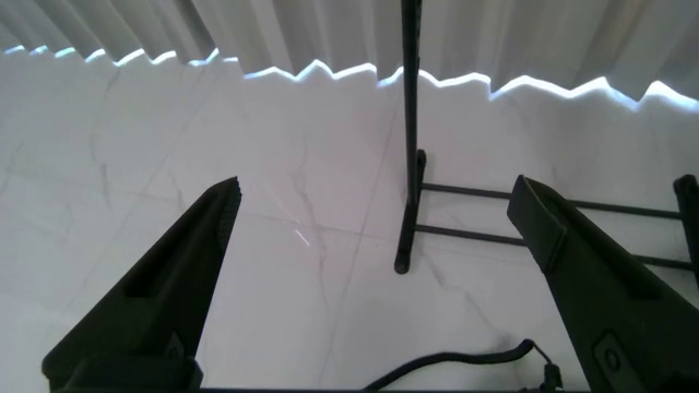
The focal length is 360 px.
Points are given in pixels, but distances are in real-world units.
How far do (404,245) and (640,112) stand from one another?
34.30 inches

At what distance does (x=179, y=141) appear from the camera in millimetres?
1313

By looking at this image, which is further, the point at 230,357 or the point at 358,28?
the point at 358,28

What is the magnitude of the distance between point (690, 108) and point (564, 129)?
0.38 metres

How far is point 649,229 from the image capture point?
91.3 centimetres

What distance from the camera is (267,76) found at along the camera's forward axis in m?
1.43

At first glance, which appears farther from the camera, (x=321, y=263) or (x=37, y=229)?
(x=37, y=229)

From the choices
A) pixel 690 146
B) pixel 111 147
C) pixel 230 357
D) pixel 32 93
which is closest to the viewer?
pixel 230 357

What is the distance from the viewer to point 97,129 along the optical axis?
4.623 ft

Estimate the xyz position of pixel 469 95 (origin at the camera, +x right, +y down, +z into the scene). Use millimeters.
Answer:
(427, -356, 1233)

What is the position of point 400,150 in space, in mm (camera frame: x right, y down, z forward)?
(177, -156, 1160)

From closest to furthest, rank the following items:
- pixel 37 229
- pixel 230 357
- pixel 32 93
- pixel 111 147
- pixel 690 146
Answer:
pixel 230 357
pixel 690 146
pixel 37 229
pixel 111 147
pixel 32 93

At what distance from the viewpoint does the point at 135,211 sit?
46.31 inches

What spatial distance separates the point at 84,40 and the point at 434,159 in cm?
169.0

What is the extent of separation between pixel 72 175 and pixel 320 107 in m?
0.94

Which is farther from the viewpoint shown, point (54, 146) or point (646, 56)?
point (54, 146)

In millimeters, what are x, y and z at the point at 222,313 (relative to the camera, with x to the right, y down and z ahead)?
(-332, 312, 958)

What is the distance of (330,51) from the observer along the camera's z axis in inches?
52.89

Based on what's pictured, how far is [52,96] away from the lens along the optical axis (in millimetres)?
1560

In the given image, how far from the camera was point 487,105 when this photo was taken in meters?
1.20

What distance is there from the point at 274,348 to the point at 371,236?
0.39 meters

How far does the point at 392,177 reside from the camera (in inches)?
43.79

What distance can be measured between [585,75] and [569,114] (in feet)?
0.55
